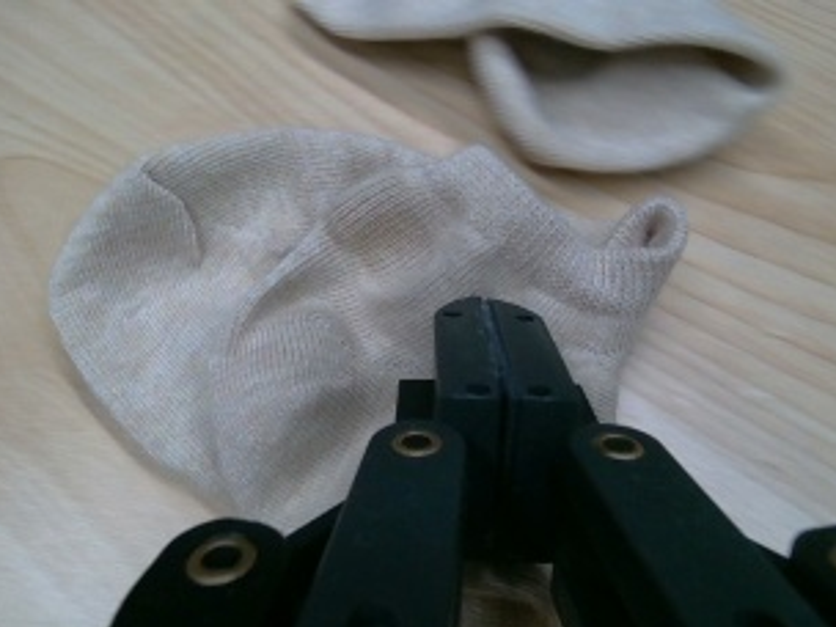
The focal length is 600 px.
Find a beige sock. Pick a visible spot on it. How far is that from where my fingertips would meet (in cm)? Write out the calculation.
Where the fingertips would meet: at (480, 364), depth ≈ 11.2 cm
Beige sock: at (270, 254), depth ≈ 10.1 cm
Ahead = object depth − fingertip depth = 10.1 − 11.2 = -1.1 cm
Right of the fingertips ≈ -3.6 cm
Down from the fingertips ≈ -1.9 cm
Straight-line distance = √(ahead² + right² + down²) = √((-1.1)² + (-3.6)² + (-1.9)²) = 4.2 cm
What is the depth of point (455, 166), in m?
0.100
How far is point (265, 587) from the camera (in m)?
0.052
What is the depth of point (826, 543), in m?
0.056
